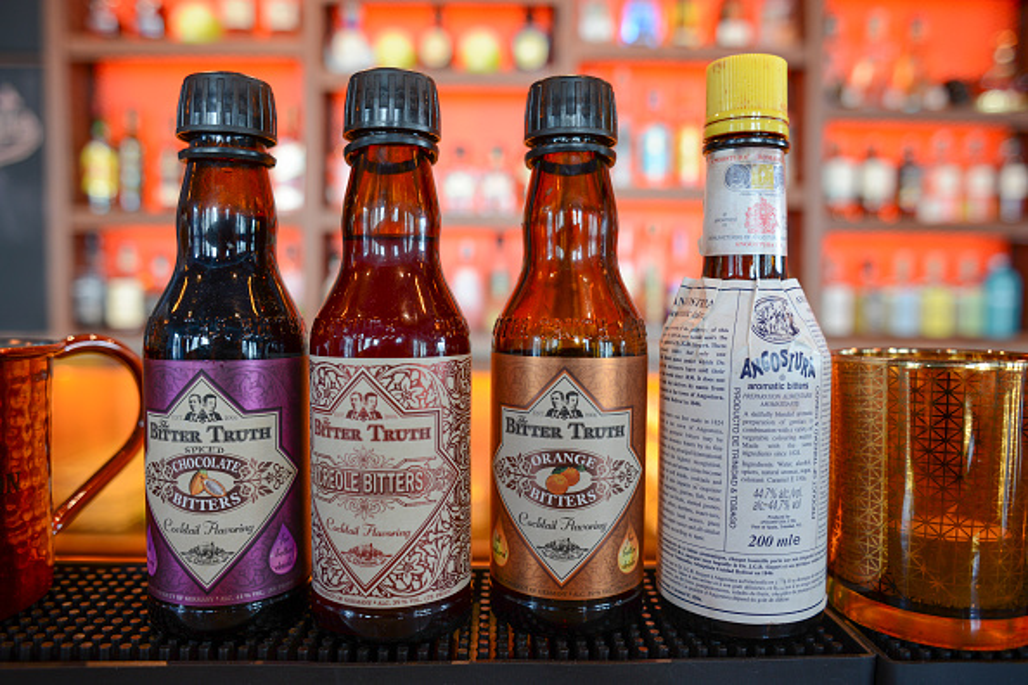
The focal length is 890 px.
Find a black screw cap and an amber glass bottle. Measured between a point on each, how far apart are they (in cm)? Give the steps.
Black screw cap: at (225, 106), depth ≈ 29.0 cm
Amber glass bottle: at (767, 409), depth ≈ 28.2 cm
Difference in the image plane ≈ 20.1 cm
Depth difference = 29.0 − 28.2 = 0.8 cm
Distance = √(difference in the image plane² + depth difference²) = √(20.1² + 0.8²) = 20.1 cm
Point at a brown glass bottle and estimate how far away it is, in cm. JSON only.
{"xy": [731, 258], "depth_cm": 30.4}
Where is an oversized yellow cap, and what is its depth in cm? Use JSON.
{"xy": [746, 96], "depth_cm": 28.7}
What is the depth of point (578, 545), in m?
0.293
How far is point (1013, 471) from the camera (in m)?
0.269
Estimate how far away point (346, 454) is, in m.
0.284
